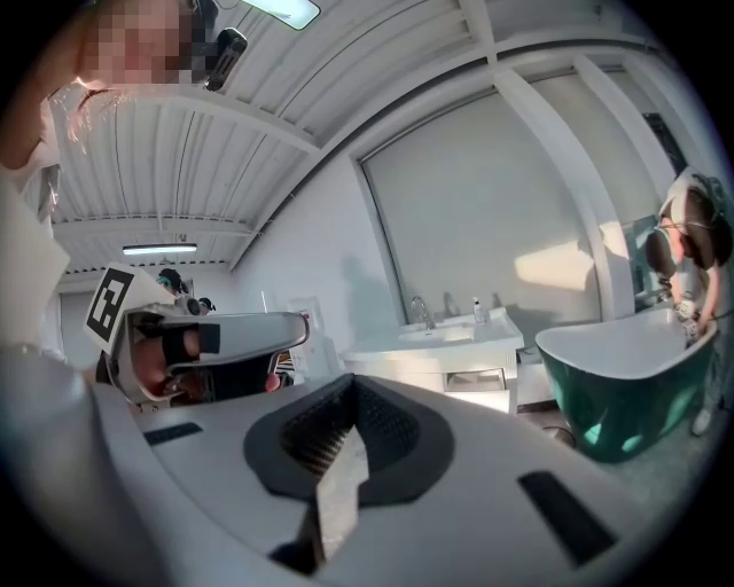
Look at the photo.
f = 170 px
Input: Could you estimate how far the surface at <241, 159> is from the camera?
Output: 1.25 m
Input: Could you estimate how far the surface at <395, 219> is from the camera?
Output: 1.35 m
Input: Could you estimate how far the surface at <356, 294> is from the camera?
Output: 1.46 m
Input: Could you estimate how far the surface at <387, 336> is from the camera?
Output: 1.24 m
